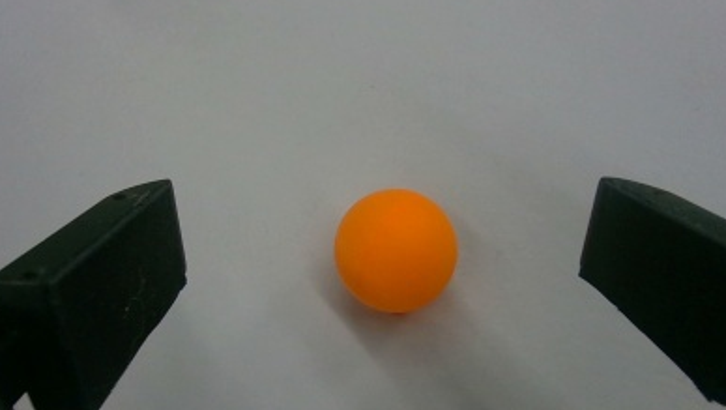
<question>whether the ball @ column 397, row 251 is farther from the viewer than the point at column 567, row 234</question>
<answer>No.</answer>
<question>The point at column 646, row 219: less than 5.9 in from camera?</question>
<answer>Yes.</answer>
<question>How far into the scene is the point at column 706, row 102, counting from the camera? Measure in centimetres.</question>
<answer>It's about 18.4 cm away.</answer>
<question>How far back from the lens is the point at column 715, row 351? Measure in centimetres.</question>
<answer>Maybe 6.5 cm.</answer>
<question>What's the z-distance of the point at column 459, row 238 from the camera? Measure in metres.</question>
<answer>Approximately 0.158 m.</answer>
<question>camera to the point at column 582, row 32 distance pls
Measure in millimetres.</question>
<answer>The depth is 214 mm.</answer>
